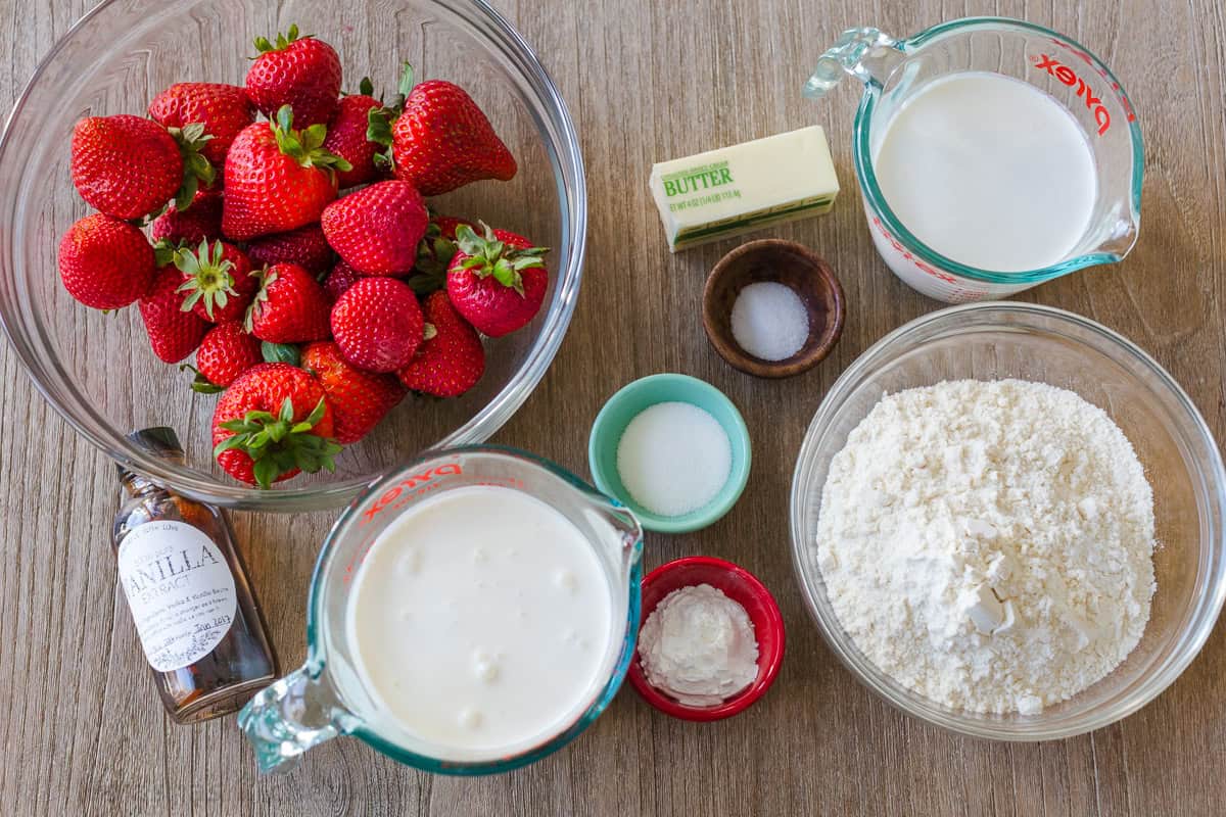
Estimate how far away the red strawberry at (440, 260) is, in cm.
80.4
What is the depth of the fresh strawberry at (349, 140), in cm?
80.0
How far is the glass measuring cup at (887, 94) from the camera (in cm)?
82.6
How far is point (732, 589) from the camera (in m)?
0.831
